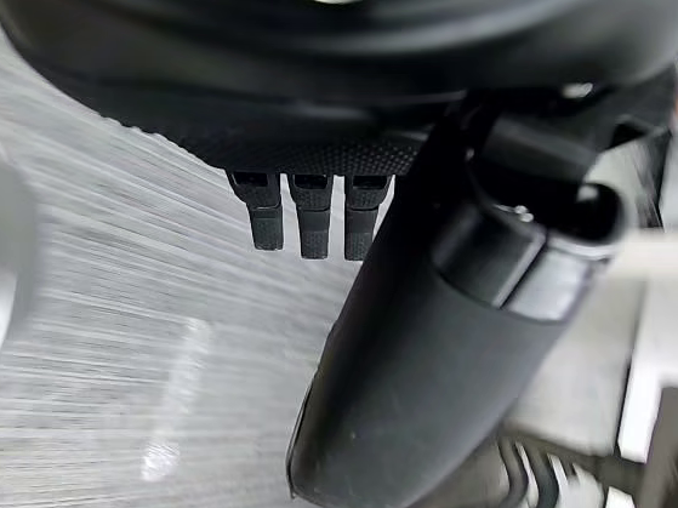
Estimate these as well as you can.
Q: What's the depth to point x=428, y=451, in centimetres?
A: approximately 6.3 centimetres
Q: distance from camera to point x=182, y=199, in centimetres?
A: approximately 63.3 centimetres
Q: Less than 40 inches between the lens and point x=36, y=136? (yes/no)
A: yes
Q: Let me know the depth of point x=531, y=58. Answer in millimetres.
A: approximately 45 millimetres
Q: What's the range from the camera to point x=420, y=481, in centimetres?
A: approximately 6.7 centimetres
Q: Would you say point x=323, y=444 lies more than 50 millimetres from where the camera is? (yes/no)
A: yes
